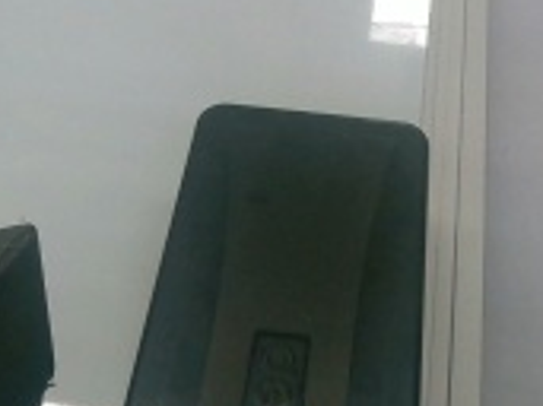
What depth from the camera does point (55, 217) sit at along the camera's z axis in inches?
7.07

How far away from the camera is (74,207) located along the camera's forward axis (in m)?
0.18

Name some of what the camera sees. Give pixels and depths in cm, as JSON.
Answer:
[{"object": "eraser", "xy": [271, 391], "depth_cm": 11.9}]

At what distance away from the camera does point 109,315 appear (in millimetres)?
164

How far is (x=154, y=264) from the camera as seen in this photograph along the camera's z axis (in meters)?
0.17

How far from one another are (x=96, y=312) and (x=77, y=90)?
0.238ft

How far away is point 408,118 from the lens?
19.6 centimetres

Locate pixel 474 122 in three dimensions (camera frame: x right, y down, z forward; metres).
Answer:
(0.055, -0.022, 0.190)

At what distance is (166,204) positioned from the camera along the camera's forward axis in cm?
18.2

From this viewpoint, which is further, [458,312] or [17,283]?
[458,312]

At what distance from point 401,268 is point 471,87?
8.4cm

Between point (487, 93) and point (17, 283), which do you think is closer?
point (17, 283)

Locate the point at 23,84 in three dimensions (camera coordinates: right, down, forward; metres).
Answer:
(-0.072, -0.034, 0.206)

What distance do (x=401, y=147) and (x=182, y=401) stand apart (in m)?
0.07

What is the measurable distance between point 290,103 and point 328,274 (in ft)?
0.26

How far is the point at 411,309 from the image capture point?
0.13 meters

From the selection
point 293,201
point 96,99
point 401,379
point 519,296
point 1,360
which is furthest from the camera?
point 96,99

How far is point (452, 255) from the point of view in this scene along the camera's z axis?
0.546 feet
